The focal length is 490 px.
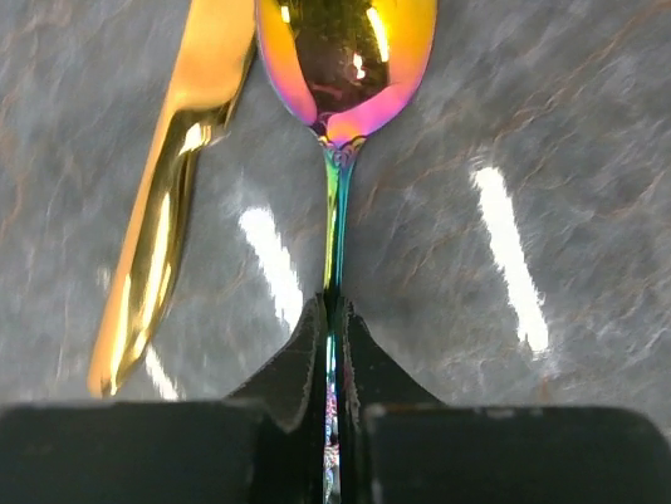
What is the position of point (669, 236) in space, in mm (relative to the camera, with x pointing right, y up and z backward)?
(93, 4, -135)

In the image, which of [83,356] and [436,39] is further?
[83,356]

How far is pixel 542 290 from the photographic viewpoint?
0.145 m

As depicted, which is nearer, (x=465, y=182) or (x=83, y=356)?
(x=465, y=182)

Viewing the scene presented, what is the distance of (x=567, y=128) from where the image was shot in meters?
0.129

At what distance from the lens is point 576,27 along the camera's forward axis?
12.1cm

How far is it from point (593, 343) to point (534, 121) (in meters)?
0.070

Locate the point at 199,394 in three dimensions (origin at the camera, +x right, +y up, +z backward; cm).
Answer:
(-4.7, -4.9, -17.1)

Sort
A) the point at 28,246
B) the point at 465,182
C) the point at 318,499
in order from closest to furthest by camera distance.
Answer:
the point at 318,499
the point at 465,182
the point at 28,246

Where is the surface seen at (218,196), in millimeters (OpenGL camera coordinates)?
(-35, 16, -146)

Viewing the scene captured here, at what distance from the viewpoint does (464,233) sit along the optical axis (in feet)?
0.464

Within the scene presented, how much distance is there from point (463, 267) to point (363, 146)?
4.6 cm

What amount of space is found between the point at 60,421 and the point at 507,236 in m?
0.127

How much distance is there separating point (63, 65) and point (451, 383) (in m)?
0.151

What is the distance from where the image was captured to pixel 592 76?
124 millimetres

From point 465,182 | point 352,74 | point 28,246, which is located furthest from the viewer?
point 28,246

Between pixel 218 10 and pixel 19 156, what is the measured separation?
0.077 m

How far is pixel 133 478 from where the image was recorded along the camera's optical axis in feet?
0.105

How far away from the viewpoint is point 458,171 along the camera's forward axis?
13.6 centimetres

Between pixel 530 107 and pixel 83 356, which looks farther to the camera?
pixel 83 356

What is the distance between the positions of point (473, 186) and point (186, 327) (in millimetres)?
101

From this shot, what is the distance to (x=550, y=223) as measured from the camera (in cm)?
13.8

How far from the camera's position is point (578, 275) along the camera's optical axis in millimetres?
142
